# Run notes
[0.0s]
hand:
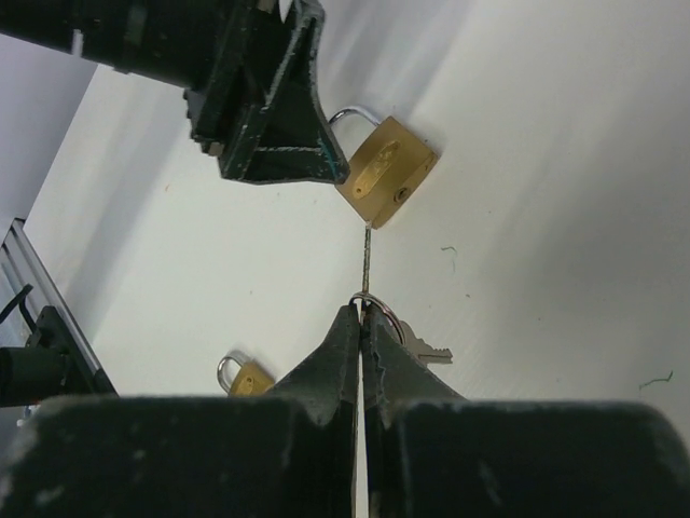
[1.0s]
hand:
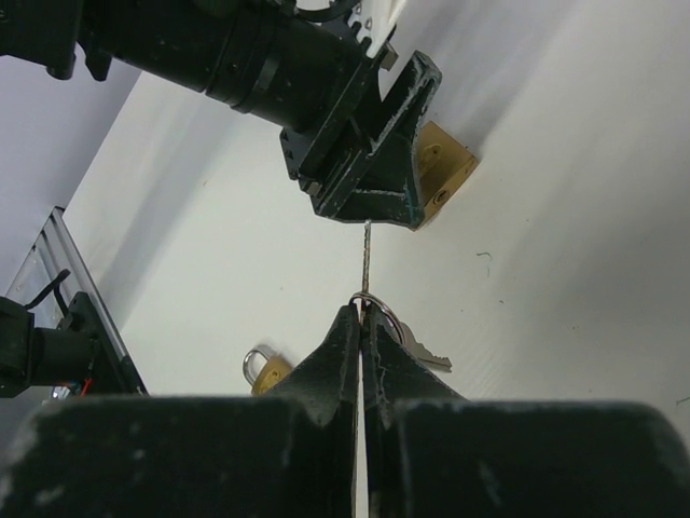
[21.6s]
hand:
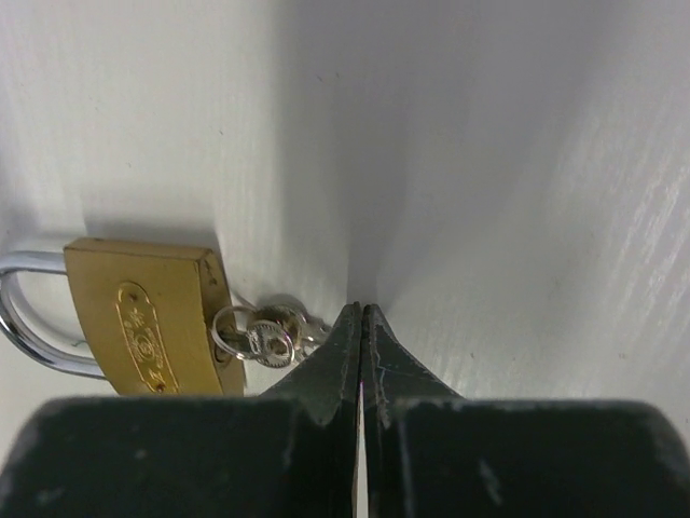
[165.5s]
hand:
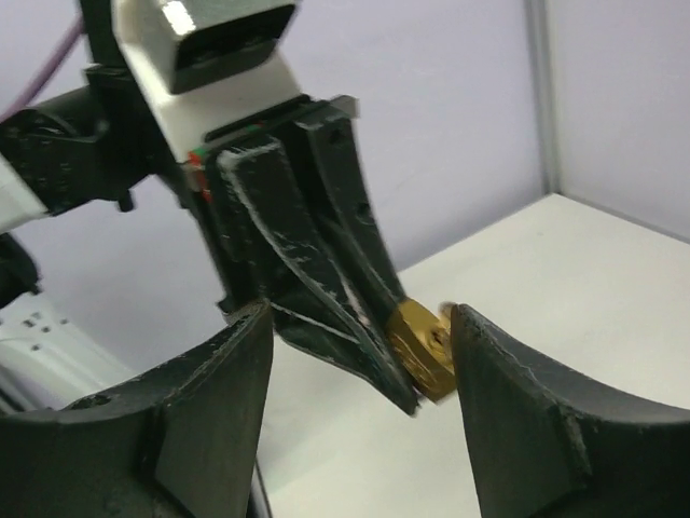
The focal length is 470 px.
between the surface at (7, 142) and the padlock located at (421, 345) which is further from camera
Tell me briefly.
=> The surface at (7, 142) sits farther back.
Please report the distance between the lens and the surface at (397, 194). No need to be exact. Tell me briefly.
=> Around 846 millimeters.
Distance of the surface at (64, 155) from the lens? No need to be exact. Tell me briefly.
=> It's about 255 millimeters away.
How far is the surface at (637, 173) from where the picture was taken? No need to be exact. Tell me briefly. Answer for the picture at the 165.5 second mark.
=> Close to 747 millimeters.
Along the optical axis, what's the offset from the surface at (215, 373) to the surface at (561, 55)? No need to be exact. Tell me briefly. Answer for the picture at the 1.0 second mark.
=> My estimate is -127 millimeters.
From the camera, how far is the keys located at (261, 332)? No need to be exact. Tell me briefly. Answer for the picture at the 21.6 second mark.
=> Close to 159 millimeters.
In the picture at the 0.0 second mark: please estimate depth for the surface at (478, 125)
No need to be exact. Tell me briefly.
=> Depth: 306 millimeters.
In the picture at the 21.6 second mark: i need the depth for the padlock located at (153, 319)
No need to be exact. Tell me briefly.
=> Somewhere near 156 millimeters.
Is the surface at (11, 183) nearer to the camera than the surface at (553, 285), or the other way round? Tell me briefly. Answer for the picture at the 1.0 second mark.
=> It's the surface at (553, 285).
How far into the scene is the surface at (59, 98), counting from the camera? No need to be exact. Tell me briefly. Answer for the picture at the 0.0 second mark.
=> 685 millimeters.
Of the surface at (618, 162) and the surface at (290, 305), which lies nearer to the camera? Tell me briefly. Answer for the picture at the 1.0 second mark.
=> The surface at (618, 162).
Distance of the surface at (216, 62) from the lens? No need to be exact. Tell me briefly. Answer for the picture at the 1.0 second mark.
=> 217 millimeters or so.
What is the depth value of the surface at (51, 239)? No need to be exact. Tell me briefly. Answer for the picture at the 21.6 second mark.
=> 175 millimeters or so.
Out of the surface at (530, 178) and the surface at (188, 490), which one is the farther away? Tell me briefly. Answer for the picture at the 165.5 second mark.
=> The surface at (530, 178) is the more distant one.
